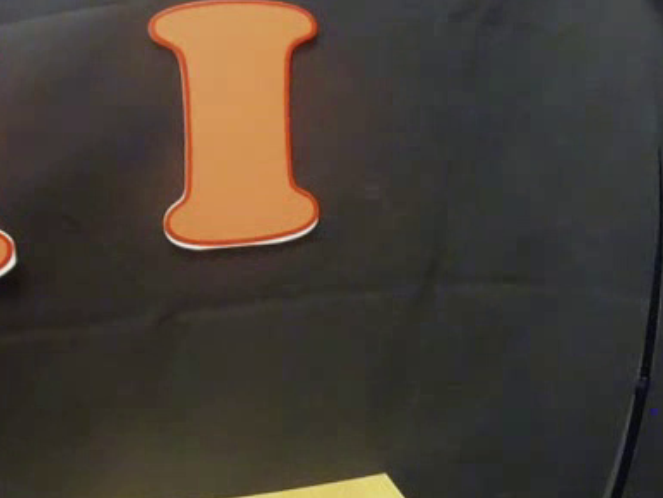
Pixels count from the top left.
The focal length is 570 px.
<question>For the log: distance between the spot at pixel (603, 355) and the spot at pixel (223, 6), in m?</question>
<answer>0.676 m.</answer>
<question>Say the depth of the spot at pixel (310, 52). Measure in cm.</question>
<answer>55.0 cm.</answer>
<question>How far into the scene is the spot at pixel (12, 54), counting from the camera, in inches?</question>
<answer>17.7 in.</answer>
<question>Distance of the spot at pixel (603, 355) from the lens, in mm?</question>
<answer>701 mm.</answer>
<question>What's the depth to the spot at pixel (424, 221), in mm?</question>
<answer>638 mm.</answer>
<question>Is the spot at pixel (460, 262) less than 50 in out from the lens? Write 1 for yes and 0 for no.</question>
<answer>1</answer>
